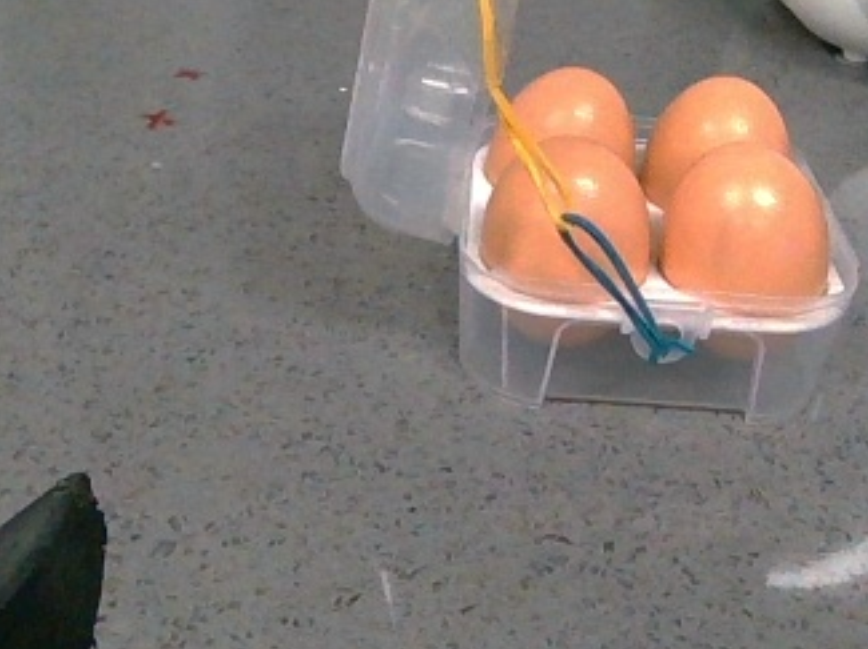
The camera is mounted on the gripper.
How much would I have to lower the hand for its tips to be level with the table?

I'd estimate 9.8 cm.

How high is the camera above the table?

It's 17.0 cm up.

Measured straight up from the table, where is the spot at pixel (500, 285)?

It's 3.3 cm up.

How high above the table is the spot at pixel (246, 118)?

It's 0.0 cm up.

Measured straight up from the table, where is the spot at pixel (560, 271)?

It's 3.8 cm up.

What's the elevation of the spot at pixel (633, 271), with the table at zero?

Its height is 3.9 cm.

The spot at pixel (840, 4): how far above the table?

Its height is 3.3 cm.

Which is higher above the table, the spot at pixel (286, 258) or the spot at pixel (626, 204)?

It's the spot at pixel (626, 204).

